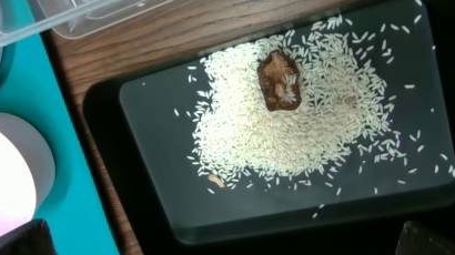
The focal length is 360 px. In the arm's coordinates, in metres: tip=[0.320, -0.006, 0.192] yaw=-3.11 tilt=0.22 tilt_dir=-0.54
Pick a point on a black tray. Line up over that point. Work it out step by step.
Black tray: pixel (240, 232)
Spot straight below the gripper: (270, 84)
Error right in the picture ≈ -0.024 m
Error up in the picture ≈ -0.145 m
Picture right, in the arm's axes = (cos(yaw), sin(yaw)) = (cos(-3.11), sin(-3.11)) = (-1.000, -0.032)
Picture up, in the arm's axes = (-sin(yaw), cos(yaw)) = (0.032, -1.000)
Move = error right × picture right + error up × picture up = -0.024 × (-1.000, -0.032) + (-0.145) × (0.032, -1.000) = (0.019, 0.146) m
Target = tip + move = (0.320, -0.006) + (0.019, 0.146) = (0.339, 0.140) m
Length of the move = √(0.019² + 0.146²) = 0.147 m
Lined up before the move (within 0.02 m)? 0.147 ≥ 0.02, so no
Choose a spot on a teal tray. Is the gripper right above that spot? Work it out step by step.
Teal tray: pixel (22, 93)
Spot straight below the gripper: (270, 84)
Error right in the picture ≈ -0.231 m
Error up in the picture ≈ -0.027 m
Picture right, in the arm's axes = (cos(yaw), sin(yaw)) = (cos(-3.11), sin(-3.11)) = (-1.000, -0.032)
Picture up, in the arm's axes = (-sin(yaw), cos(yaw)) = (0.032, -1.000)
Move = error right × picture right + error up × picture up = -0.231 × (-1.000, -0.032) + (-0.027) × (0.032, -1.000) = (0.230, 0.034) m
Target = tip + move = (0.320, -0.006) + (0.230, 0.034) = (0.550, 0.028) m
Length of the move = √(0.230² + 0.034²) = 0.232 m
Lined up (within 0.02 m)? 0.232 ≥ 0.02, so no
